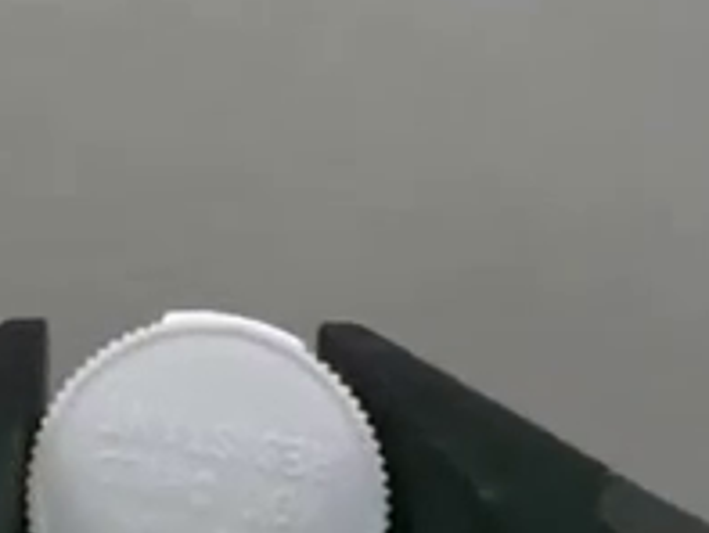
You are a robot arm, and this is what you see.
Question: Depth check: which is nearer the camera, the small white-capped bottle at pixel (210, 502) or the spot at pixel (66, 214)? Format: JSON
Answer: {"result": "small white-capped bottle at pixel (210, 502)"}

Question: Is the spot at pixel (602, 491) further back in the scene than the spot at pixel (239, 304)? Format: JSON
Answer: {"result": false}

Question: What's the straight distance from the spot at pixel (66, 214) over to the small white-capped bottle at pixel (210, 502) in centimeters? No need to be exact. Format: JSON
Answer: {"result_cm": 8}

